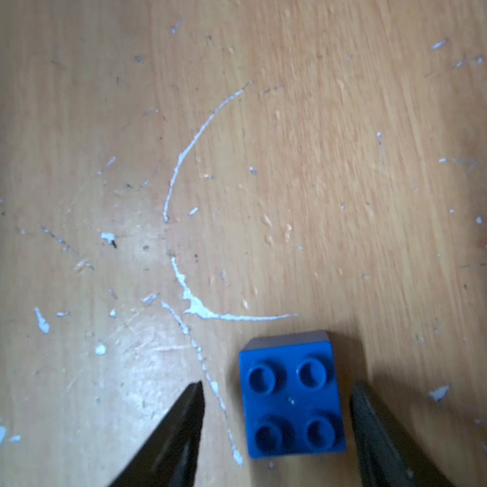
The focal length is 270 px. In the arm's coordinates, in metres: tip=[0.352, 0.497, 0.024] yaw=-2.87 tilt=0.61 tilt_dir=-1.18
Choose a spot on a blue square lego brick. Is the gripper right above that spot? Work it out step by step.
Blue square lego brick: at (290, 405)
Where the gripper would land: (271, 397)
Offset right in the image ≈ 0.006 m
Offset up in the image ≈ 0.000 m
Image right, in the arm's axes = (cos(yaw), sin(yaw)) = (cos(-2.87), sin(-2.87)) = (-0.963, -0.268)
Image up, in the arm's axes = (-sin(yaw), cos(yaw)) = (0.268, -0.963)
Move = offset right · image right + offset up · image up = 0.006 · (-0.963, -0.268) + 0.000 · (0.268, -0.963) = (-0.006, -0.002) m
New position = tip + move = (0.352, 0.497) + (-0.006, -0.002) = (0.346, 0.495) m
Distance to move = √((-0.006)² + (-0.002)²) = 0.006 m
Lined up (within 0.02 m)? 0.006 < 0.02, so yes
